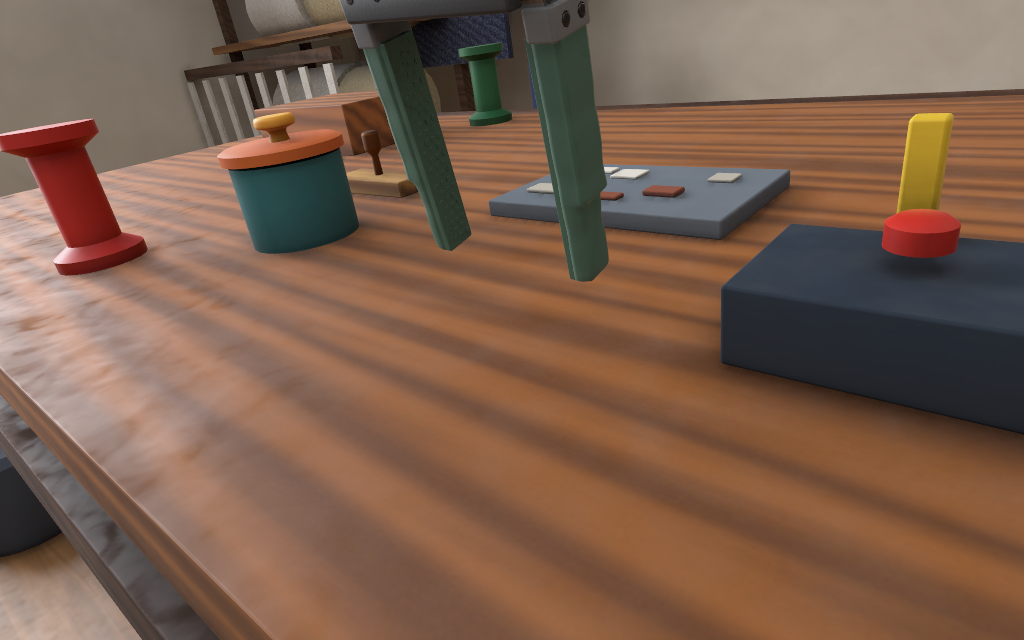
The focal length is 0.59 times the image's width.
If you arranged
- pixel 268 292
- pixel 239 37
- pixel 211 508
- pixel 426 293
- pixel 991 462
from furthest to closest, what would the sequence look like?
1. pixel 239 37
2. pixel 268 292
3. pixel 426 293
4. pixel 211 508
5. pixel 991 462

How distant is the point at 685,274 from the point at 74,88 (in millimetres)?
3444

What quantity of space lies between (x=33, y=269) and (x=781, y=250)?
2.287 ft

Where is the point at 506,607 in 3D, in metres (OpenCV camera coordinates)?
(-0.002, 0.085, 0.182)

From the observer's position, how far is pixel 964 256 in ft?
0.854

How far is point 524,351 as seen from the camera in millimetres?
322

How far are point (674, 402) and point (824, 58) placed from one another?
252.4 centimetres

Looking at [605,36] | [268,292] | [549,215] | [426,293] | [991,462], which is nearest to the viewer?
[991,462]

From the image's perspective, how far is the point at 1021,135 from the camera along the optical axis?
0.561m

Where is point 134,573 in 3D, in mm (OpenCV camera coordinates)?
(-185, 124, 300)

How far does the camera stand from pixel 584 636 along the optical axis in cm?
17.0

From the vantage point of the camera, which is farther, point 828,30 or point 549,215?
point 828,30

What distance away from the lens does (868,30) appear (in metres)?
2.172

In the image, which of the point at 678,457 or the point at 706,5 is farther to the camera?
the point at 706,5

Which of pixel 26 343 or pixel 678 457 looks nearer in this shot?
pixel 678 457

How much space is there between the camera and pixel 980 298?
0.744 ft

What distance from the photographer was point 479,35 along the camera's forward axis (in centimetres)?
265.9

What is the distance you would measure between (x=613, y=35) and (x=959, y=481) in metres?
2.936

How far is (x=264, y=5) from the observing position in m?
2.971

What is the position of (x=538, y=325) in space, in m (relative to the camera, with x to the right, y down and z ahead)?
(0.015, 0.003, 0.348)

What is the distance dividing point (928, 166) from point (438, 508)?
25.2 cm

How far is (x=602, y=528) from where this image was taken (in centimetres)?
20.5

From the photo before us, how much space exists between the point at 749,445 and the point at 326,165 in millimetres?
440
